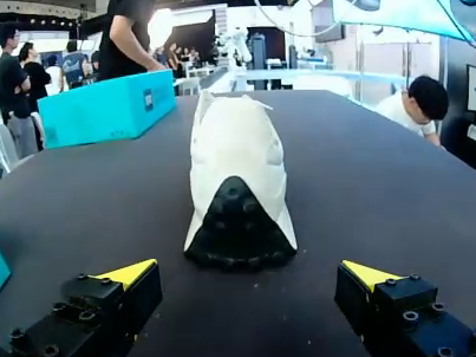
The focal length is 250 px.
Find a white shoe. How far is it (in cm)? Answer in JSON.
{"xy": [242, 226], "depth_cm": 16.1}
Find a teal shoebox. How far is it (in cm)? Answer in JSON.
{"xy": [111, 110], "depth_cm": 48.9}
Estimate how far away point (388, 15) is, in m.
1.25
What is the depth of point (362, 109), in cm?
71.7
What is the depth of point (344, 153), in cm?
39.1
